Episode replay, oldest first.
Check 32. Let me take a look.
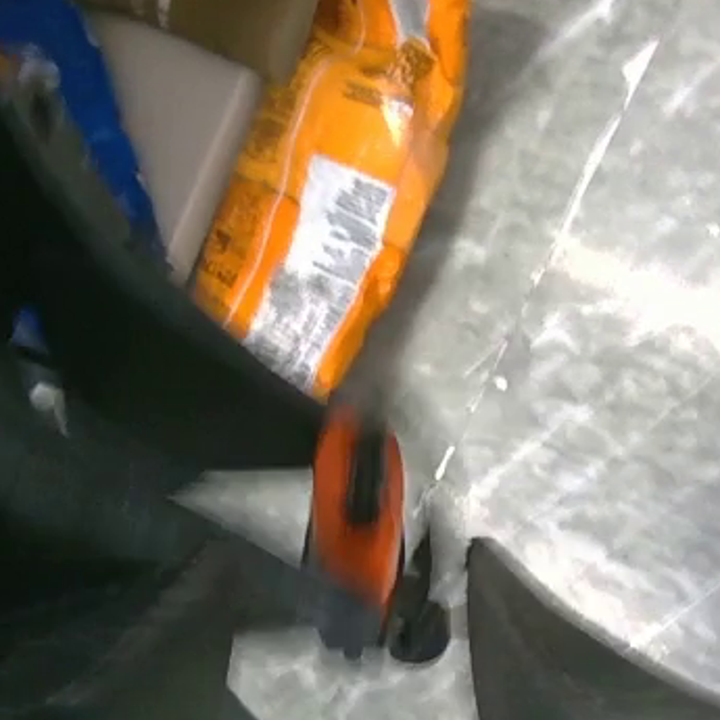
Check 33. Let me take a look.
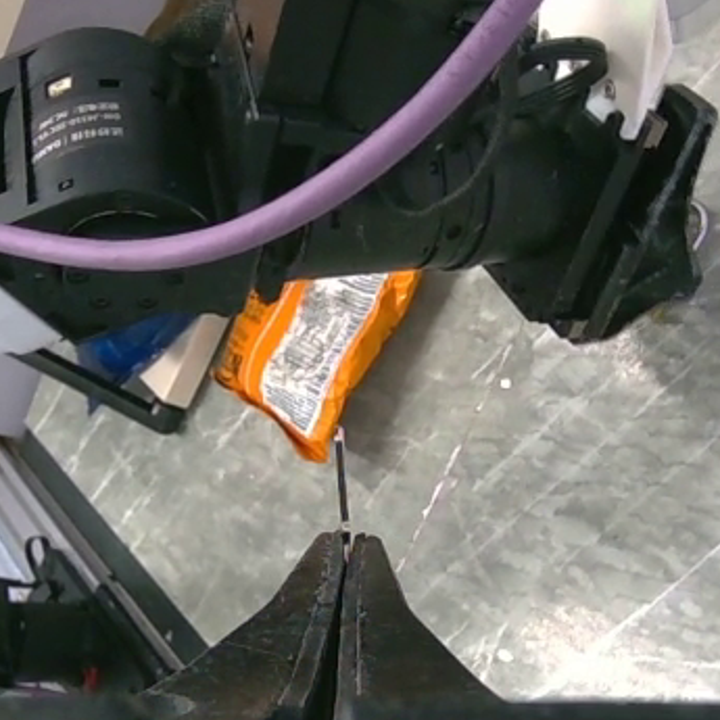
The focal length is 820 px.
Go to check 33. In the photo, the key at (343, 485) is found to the left of the gripper.
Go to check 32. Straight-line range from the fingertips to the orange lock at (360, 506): 0.022 m.
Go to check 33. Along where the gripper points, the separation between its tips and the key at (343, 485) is 0.228 m.
